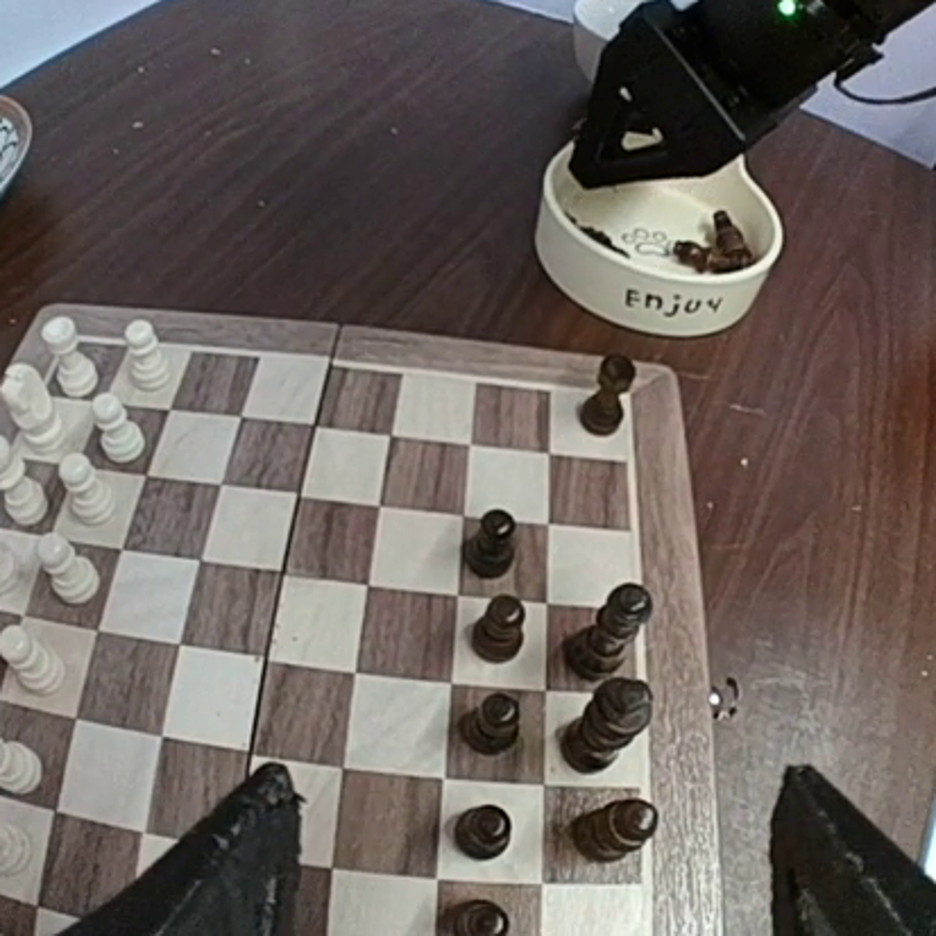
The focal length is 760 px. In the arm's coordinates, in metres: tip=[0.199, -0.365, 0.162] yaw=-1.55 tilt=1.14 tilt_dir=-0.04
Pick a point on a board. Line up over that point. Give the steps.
Board: at (279, 617)
Going straight down, the gripper lands at: (479, 888)
Gap right in the picture ≈ -0.067 m
Gap up in the picture ≈ 0.079 m
Picture right, in the arm's axes = (cos(yaw), sin(yaw)) = (cos(-1.55), sin(-1.55)) = (0.021, -1.000)
Picture up, in the arm's axes = (-sin(yaw), cos(yaw)) = (1.000, 0.021)
Move = gap right · picture right + gap up · picture up = -0.067 · (0.021, -1.000) + 0.079 · (1.000, 0.021) = (0.078, 0.069) m
Goal = tip + move = (0.199, -0.365) + (0.078, 0.069) = (0.277, -0.296) m
Distance to move = √(0.078² + 0.069²) = 0.104 m
Lined up already (within 0.02 m)? 0.104 ≥ 0.02, so no
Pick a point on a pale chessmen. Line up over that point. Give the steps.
Pale chessmen: at (60, 334)
Going straight down, the gripper lands at: (479, 888)
Gap right in the picture ≈ -0.170 m
Gap up in the picture ≈ 0.163 m
Picture right, in the arm's axes = (cos(yaw), sin(yaw)) = (cos(-1.55), sin(-1.55)) = (0.021, -1.000)
Picture up, in the arm's axes = (-sin(yaw), cos(yaw)) = (1.000, 0.021)
Move = gap right · picture right + gap up · picture up = -0.170 · (0.021, -1.000) + 0.163 · (1.000, 0.021) = (0.159, 0.173) m
Goal = tip + move = (0.199, -0.365) + (0.159, 0.173) = (0.358, -0.192) m
Distance to move = √(0.159² + 0.173²) = 0.235 m
Lined up already (within 0.02 m)? 0.235 ≥ 0.02, so no
